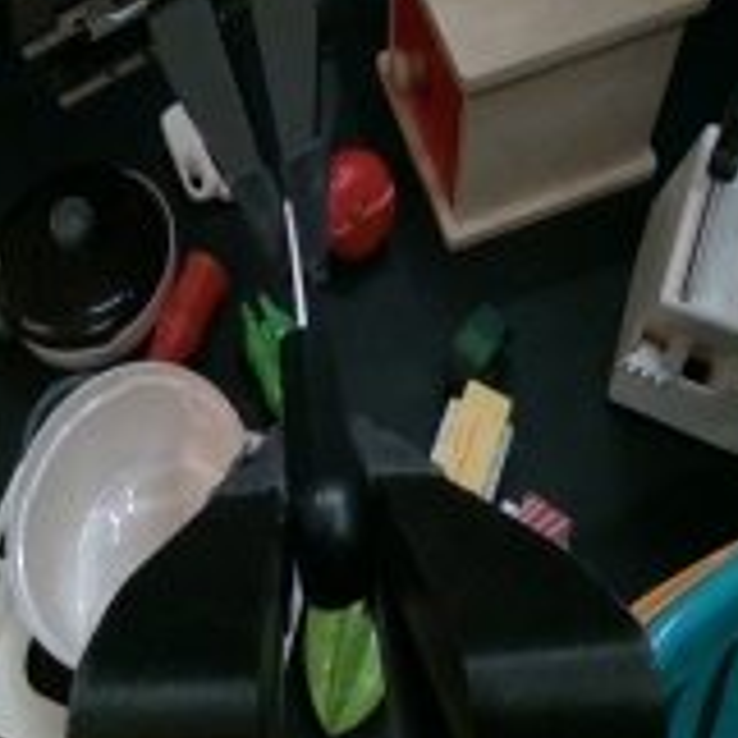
Range to the point at x=479, y=456?

49.9 cm

For the point at x=103, y=479 and the point at x=144, y=84, which is farther from the camera?

The point at x=144, y=84

How far back from the lens is the point at x=387, y=71?

71.3 cm

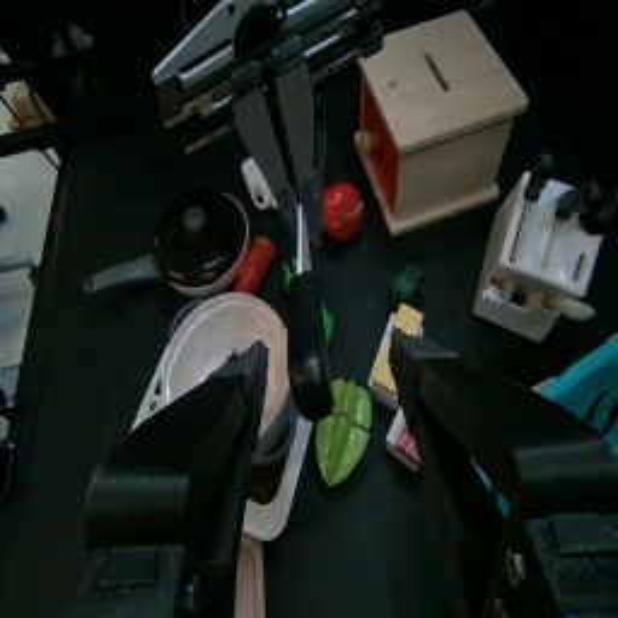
Range to the point at x=13, y=208?

201.0 cm

For the point at x=464, y=259 and the point at x=539, y=109, which is farther from the camera?

The point at x=539, y=109

How far back from the lens is the point at x=8, y=286?

171.2 cm

